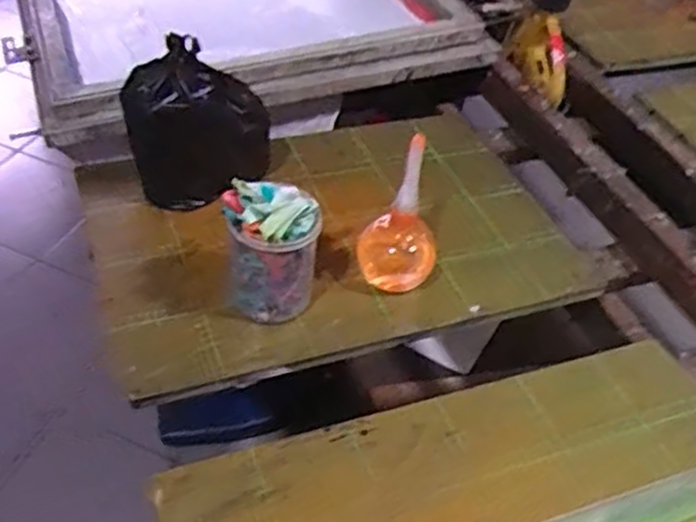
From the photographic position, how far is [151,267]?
2.700ft

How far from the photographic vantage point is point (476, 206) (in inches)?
38.27

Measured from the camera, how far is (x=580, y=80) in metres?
1.170

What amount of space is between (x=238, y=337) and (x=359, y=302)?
146 millimetres

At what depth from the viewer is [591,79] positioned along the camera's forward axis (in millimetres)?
1168

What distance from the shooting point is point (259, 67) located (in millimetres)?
1023

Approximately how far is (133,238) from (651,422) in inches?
24.41

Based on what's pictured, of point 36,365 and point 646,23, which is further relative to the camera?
point 36,365

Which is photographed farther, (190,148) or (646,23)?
(646,23)

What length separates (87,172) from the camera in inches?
38.82

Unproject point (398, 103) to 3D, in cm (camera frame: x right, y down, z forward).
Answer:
(7.8, -24.7, 114.8)

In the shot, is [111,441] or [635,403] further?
[111,441]

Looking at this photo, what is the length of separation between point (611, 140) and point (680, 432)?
19.95 inches

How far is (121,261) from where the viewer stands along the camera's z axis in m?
0.832

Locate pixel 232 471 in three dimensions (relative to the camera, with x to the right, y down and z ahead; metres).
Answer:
(-0.108, 0.196, 0.646)

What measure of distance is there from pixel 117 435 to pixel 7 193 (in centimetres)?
100.3

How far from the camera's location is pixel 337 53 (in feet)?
3.448

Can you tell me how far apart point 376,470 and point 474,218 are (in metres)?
0.420

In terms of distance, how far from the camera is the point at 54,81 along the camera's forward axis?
0.987 m

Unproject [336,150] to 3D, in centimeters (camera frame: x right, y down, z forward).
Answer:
(-1.7, -15.4, 101.0)

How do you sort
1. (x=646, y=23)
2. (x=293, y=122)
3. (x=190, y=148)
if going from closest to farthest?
(x=190, y=148) → (x=293, y=122) → (x=646, y=23)

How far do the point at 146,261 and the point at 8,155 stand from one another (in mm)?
1739

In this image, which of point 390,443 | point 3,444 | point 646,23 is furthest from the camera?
point 3,444
